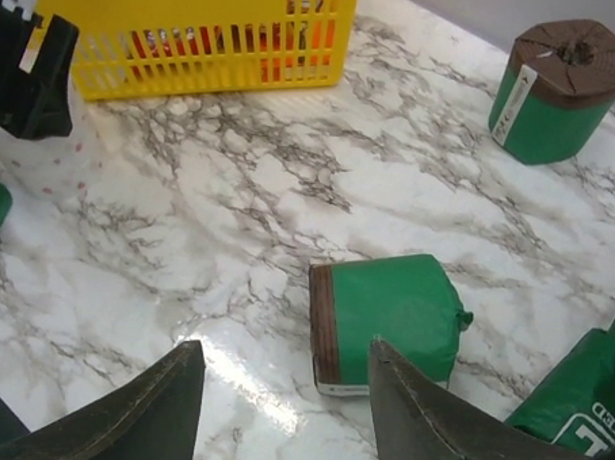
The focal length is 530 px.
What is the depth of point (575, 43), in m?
0.539
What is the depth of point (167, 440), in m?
0.112
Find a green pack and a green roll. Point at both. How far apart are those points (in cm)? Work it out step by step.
Green pack: pixel (608, 391), depth: about 43.7 cm
Green roll: pixel (389, 322), depth: about 41.6 cm
Difference across the image: about 19.5 cm
Depth difference = 43.7 - 41.6 = 2.1 cm
Straight-line distance = sqrt(difference across the image^2 + depth difference^2) = sqrt(19.5^2 + 2.1^2) = 19.6 cm
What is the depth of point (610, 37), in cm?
54.3
